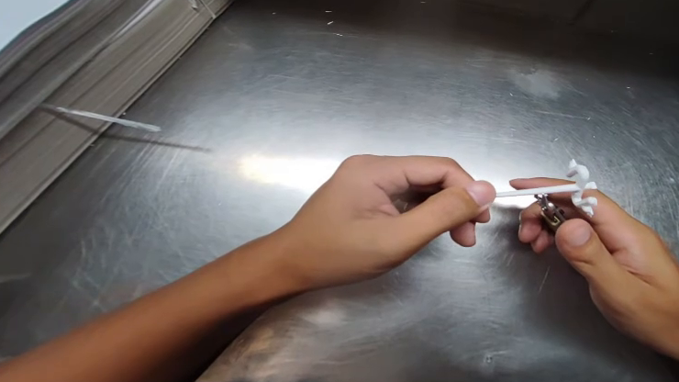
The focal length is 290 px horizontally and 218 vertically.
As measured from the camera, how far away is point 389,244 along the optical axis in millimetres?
147

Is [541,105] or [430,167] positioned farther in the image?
[541,105]

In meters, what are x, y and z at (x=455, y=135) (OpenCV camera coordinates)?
(0.108, -0.069, 0.271)

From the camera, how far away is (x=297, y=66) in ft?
1.07

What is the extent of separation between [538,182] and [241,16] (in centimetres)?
41.2

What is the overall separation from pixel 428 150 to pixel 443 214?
0.15 m

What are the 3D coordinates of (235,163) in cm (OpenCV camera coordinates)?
(-8.7, -3.6, 31.6)

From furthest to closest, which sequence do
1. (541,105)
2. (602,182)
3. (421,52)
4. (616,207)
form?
1. (421,52)
2. (541,105)
3. (602,182)
4. (616,207)

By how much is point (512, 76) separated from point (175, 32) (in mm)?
355

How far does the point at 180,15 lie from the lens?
32.7 centimetres

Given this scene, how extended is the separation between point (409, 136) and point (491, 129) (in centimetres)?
8.6

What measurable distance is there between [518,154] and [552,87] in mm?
129

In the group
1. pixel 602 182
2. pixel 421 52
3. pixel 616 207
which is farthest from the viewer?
pixel 421 52

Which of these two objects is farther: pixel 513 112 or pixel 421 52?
pixel 421 52

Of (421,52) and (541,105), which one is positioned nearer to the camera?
(541,105)

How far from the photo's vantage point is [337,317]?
0.27 metres

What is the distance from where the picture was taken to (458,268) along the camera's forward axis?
0.25 metres

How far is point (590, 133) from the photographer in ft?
0.79

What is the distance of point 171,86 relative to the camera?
35.1cm

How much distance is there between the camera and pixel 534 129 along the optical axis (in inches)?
9.97

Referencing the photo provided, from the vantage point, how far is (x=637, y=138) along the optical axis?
229 millimetres

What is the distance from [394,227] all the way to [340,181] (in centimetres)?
4.1

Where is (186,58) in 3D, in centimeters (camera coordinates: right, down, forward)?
(-15.7, -18.9, 35.9)
